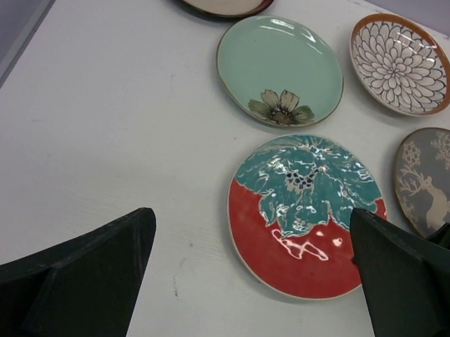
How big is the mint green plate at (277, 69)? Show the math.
Physical size: about 19.2 cm
Edges: (221, 42), (339, 101)
Size in the image = sqrt((339 - 221)^2 + (101 - 42)^2) = 132 px
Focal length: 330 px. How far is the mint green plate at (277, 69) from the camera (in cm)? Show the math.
Depth = focal length * physical size / size in the image = 330 * 19.2 / 132 = 48.0 cm
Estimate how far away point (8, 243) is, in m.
0.327
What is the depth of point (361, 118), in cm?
50.9
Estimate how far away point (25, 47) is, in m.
0.400
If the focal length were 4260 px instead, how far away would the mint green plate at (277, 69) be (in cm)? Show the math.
Depth = focal length * physical size / size in the image = 4260 * 19.2 / 132 = 619.6 cm
